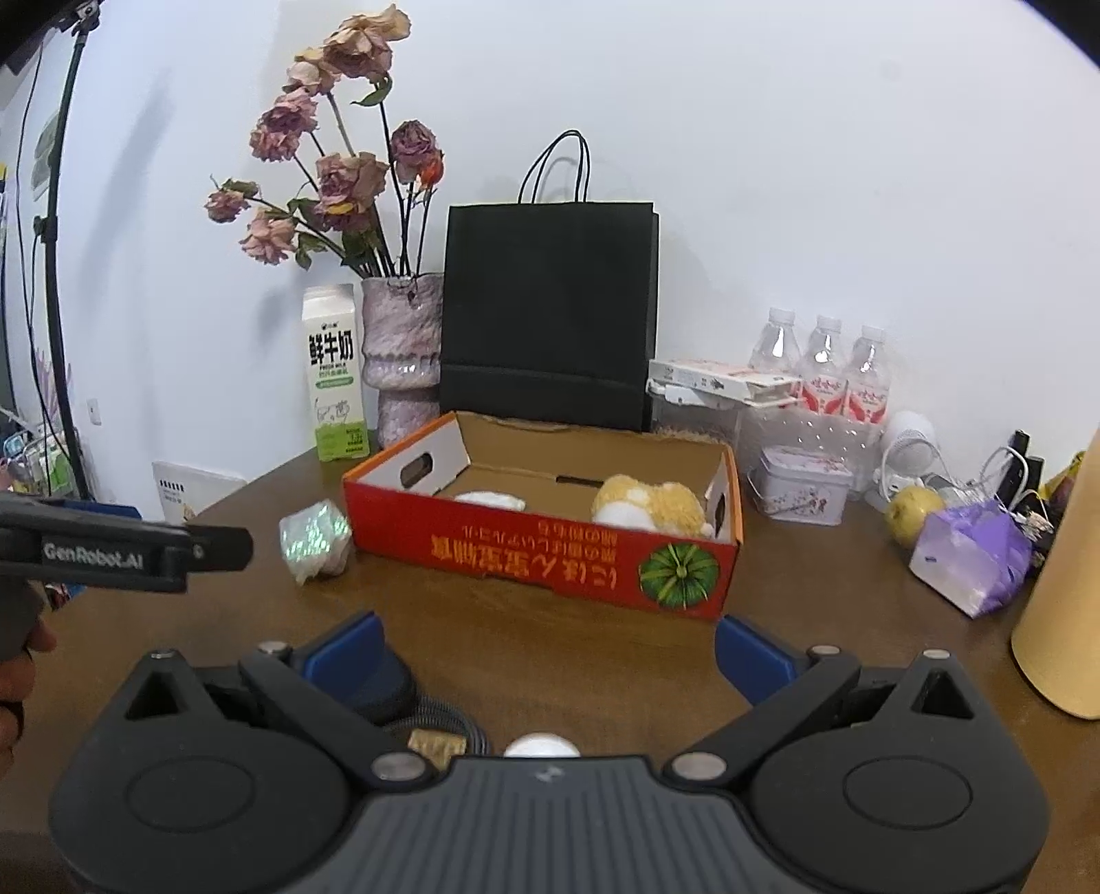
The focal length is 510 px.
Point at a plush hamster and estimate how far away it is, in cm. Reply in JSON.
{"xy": [666, 507], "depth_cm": 44.0}
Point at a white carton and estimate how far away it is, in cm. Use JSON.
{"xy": [330, 324], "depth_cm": 57.8}
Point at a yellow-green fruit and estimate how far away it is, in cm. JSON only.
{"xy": [907, 514], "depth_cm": 44.6}
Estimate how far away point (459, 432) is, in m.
0.612
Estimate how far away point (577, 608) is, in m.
0.381
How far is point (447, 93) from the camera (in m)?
0.552
